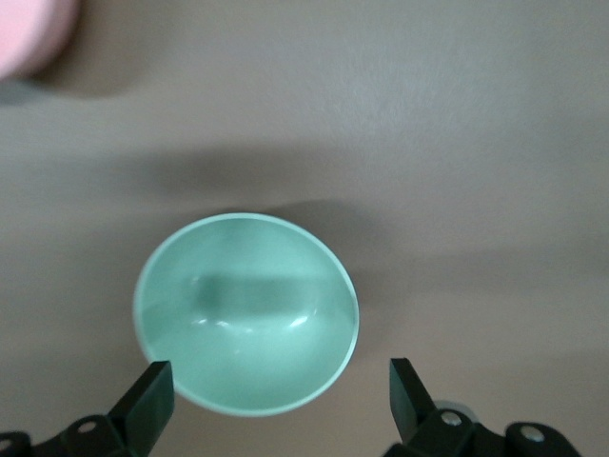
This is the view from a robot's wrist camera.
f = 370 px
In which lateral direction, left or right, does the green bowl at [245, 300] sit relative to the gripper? left
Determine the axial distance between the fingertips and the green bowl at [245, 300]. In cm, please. 11.4
